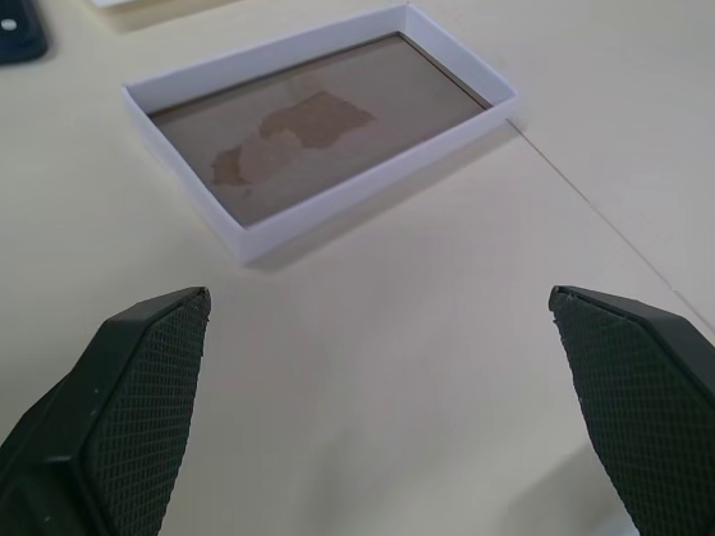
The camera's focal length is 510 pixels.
What distance separates the spot at (28, 1) from the camera?
0.231 m.
What distance separates the spot at (157, 394) from the camera?
0.072 m.
What distance separates the spot at (178, 339) from the camera?
0.082 m.
What distance separates the spot at (256, 131) from the camera?
0.224 m.
What distance separates the spot at (413, 101) from the camera?
0.259 m.
